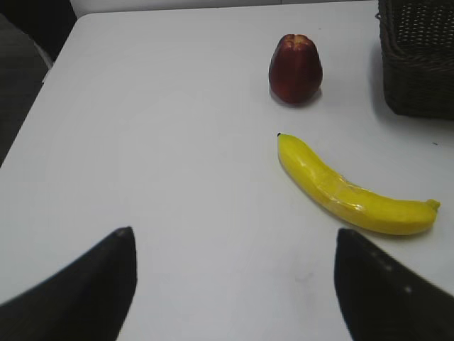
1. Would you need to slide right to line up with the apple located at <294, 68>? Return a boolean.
true
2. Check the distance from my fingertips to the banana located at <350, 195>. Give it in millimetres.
275 millimetres
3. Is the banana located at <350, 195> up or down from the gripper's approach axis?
down
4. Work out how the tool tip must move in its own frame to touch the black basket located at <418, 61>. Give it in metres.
right by 0.21 metres, up by 0.03 metres, forward by 0.31 metres
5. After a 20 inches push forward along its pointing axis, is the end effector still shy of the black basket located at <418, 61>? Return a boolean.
false
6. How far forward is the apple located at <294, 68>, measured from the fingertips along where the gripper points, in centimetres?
37 centimetres
